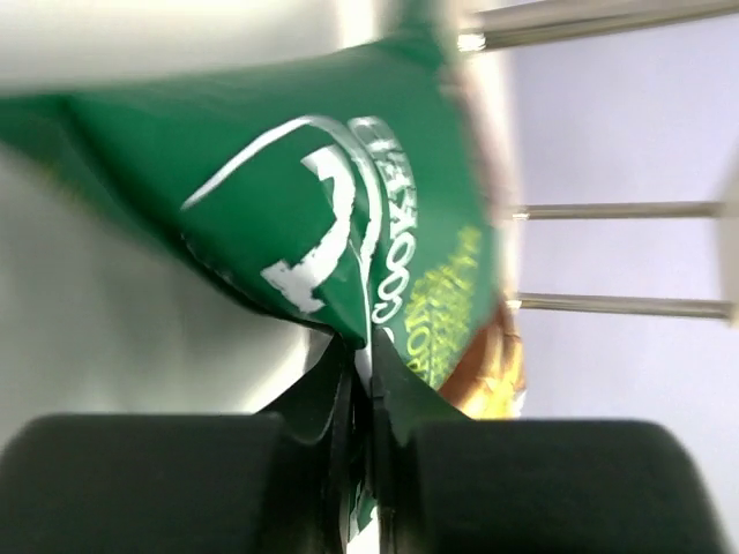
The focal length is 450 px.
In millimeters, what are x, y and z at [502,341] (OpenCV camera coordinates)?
(116, 53, 396)

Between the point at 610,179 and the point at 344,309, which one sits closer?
the point at 344,309

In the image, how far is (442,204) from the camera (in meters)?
0.167

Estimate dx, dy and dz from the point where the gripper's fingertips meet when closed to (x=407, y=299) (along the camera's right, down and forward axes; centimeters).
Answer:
(1.3, -1.3, -0.6)

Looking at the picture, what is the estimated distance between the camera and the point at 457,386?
0.336m

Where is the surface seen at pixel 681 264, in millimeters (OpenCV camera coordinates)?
(550, -29, 789)

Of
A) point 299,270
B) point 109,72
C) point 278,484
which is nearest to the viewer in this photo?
point 278,484

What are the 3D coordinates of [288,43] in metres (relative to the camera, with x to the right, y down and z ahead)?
(-0.040, -0.113, 0.212)

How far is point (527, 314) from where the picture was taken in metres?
0.906

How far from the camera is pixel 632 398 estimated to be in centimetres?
86.4

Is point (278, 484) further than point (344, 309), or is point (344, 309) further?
point (344, 309)

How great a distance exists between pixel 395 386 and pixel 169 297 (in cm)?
9.5

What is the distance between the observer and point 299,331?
23.1 cm

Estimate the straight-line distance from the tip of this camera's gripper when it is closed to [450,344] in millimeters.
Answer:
41

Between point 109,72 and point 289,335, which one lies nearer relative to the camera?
point 109,72

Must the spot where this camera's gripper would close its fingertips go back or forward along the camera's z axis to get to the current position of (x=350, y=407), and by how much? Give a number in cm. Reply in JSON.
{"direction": "back", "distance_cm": 6.7}

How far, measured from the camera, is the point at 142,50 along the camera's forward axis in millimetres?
139

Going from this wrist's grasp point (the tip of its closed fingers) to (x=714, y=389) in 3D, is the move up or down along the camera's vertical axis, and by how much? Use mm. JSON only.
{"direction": "down", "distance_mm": 178}

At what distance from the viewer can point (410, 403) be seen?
3.32 inches

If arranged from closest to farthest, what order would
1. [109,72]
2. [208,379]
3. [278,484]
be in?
[278,484]
[109,72]
[208,379]

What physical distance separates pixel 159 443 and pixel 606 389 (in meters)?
0.992

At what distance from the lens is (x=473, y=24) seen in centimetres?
28.7

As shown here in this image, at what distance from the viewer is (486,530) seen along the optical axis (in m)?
0.029

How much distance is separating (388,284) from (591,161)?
0.817 meters

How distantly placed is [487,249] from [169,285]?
134 mm

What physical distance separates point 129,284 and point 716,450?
3.424 ft

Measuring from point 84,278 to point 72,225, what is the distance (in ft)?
0.049
